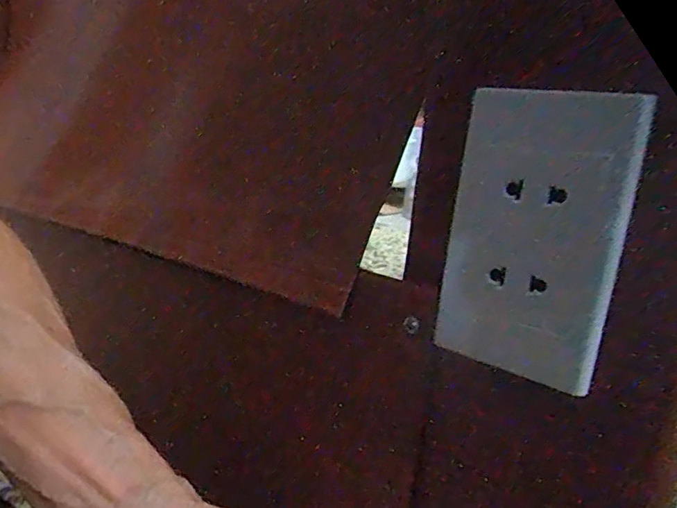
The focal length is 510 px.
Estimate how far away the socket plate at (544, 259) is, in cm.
21.7
